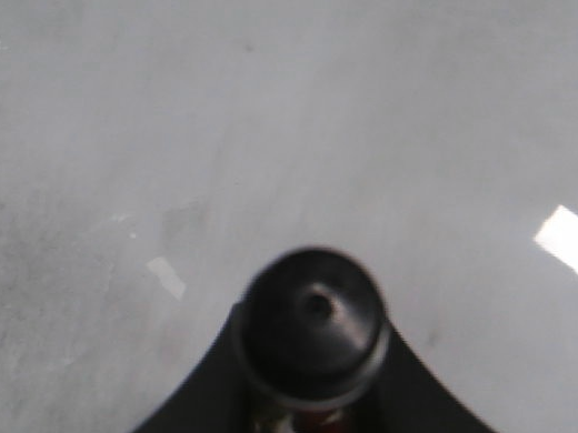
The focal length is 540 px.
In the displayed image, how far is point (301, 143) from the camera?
0.802ft

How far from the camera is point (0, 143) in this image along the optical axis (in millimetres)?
288

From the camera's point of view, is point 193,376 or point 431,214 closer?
point 193,376

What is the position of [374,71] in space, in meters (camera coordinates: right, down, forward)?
(0.040, -0.068, 0.250)

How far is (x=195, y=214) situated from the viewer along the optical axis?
0.24 metres

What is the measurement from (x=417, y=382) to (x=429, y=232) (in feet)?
0.45

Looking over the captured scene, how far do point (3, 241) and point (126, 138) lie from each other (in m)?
0.07

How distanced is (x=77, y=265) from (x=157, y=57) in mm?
116

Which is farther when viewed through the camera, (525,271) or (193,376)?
(525,271)

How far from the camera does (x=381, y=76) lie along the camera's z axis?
248 mm

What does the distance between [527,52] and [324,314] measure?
200 millimetres

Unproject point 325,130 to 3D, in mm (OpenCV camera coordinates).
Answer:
(16, -39, 245)

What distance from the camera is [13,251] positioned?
25.9 cm

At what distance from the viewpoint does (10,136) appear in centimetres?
28.9

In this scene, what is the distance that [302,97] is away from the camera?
0.834ft

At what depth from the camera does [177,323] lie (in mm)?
225

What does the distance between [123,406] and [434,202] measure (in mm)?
146

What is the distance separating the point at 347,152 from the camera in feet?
0.78

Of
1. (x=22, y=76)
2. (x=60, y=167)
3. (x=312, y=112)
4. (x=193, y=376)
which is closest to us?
(x=193, y=376)

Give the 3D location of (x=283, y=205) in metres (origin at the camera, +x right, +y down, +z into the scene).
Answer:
(-0.002, -0.005, 0.235)

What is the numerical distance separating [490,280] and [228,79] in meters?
0.15

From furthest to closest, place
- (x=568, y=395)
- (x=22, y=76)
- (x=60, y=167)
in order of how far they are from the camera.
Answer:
(x=22, y=76)
(x=60, y=167)
(x=568, y=395)

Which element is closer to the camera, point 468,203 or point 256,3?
point 468,203
